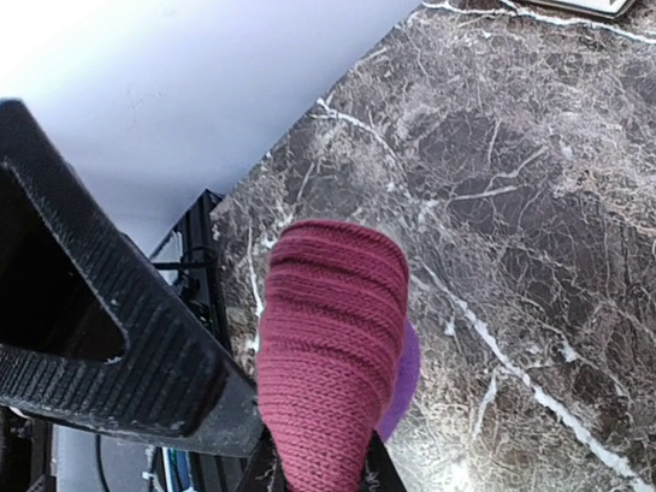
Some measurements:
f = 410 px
[request] Estimate how far the point at <301, 464> lies from the point at <255, 261> in the physical scene. I need it in millimetres. Roughly is fine. Answer in a sentence.
[reply] That's roughly 317 mm.
[request] So which is further, the point at <255, 261> or the point at <543, 35>? Answer in a sentence.
[reply] That would be the point at <255, 261>.
[request] how far away is the point at <598, 268> from the camera in this shot
I need it in millimetres. Roughly is fine. Tell me briefly.
[reply] Around 181 mm.
[request] What's the length of the vector from the point at <598, 347> to the point at <543, 35>? I need it in millimetres. Roughly is fine. Answer in a sentence.
[reply] The distance is about 237 mm.
